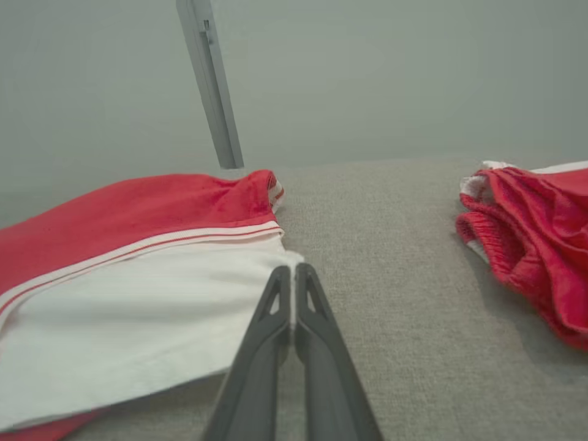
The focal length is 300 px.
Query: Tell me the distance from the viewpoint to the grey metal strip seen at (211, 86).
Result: about 23.6 in
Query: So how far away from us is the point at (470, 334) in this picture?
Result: about 5.5 in
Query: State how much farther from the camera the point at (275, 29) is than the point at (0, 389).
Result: about 16.5 in
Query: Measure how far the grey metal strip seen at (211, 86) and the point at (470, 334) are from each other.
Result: about 23.9 in
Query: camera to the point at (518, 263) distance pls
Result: about 5.3 in
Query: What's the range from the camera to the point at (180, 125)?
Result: about 25.3 in
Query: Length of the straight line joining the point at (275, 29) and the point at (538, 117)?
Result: about 19.4 in
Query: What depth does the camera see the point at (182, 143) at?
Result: about 26.1 in
